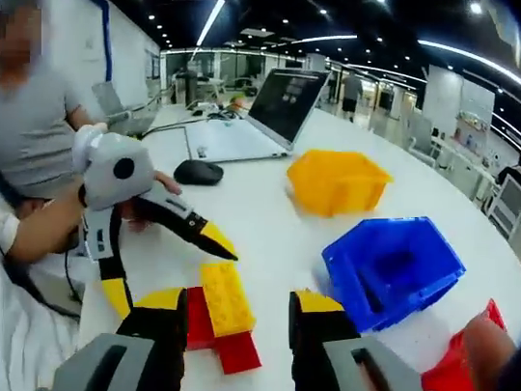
Does the rounded black mouse miss out on being the less distant of it and the open laptop from the lens?
Answer: no
If the two were slid sideways, each keeping its distance from the camera, until they overlapped in the picture, which of the rounded black mouse or the open laptop would be partly hidden?
Answer: the open laptop
